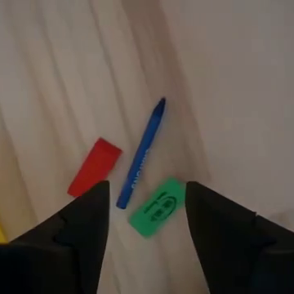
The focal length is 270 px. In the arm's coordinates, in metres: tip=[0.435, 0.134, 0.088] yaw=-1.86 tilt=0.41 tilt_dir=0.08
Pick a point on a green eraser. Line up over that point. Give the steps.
Green eraser: pixel (157, 207)
Where the gripper would land: (162, 178)
Offset right in the picture ≈ -0.004 m
Offset up in the picture ≈ -0.023 m
Picture right, in the arm's axes = (cos(yaw), sin(yaw)) = (cos(-1.86), sin(-1.86)) = (-0.285, -0.958)
Picture up, in the arm's axes = (-sin(yaw), cos(yaw)) = (0.958, -0.285)
Move = offset right × picture right + offset up × picture up = -0.004 × (-0.285, -0.958) + (-0.023) × (0.958, -0.285) = (-0.021, 0.010) m
Target = tip + move = (0.435, 0.134) + (-0.021, 0.010) = (0.414, 0.144) m
Distance to move = √((-0.021)² + 0.010²) = 0.023 m
Lined up before moving (within 0.02 m)? 0.023 ≥ 0.02, so no
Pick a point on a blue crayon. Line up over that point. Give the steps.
Blue crayon: pixel (141, 154)
Where the gripper would land: (162, 178)
Offset right in the picture ≈ -0.016 m
Offset up in the picture ≈ 0.018 m
Picture right, in the arm's axes = (cos(yaw), sin(yaw)) = (cos(-1.86), sin(-1.86)) = (-0.285, -0.958)
Picture up, in the arm's axes = (-sin(yaw), cos(yaw)) = (0.958, -0.285)
Move = offset right × picture right + offset up × picture up = -0.016 × (-0.285, -0.958) + 0.018 × (0.958, -0.285) = (0.022, 0.010) m
Target = tip + move = (0.435, 0.134) + (0.022, 0.010) = (0.457, 0.144) m
Distance to move = √(0.022² + 0.010²) = 0.024 m
Lined up before moving (within 0.02 m)? 0.024 ≥ 0.02, so no
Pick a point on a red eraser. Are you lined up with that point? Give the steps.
Red eraser: pixel (94, 167)
Where the gripper would land: (162, 178)
Offset right in the picture ≈ -0.050 m
Offset up in the picture ≈ 0.008 m
Picture right, in the arm's axes = (cos(yaw), sin(yaw)) = (cos(-1.86), sin(-1.86)) = (-0.285, -0.958)
Picture up, in the arm's axes = (-sin(yaw), cos(yaw)) = (0.958, -0.285)
Move = offset right × picture right + offset up × picture up = -0.050 × (-0.285, -0.958) + 0.008 × (0.958, -0.285) = (0.022, 0.046) m
Target = tip + move = (0.435, 0.134) + (0.022, 0.046) = (0.457, 0.180) m
Distance to move = √(0.022² + 0.046²) = 0.051 m
Lined up (within 0.02 m)? 0.051 ≥ 0.02, so no
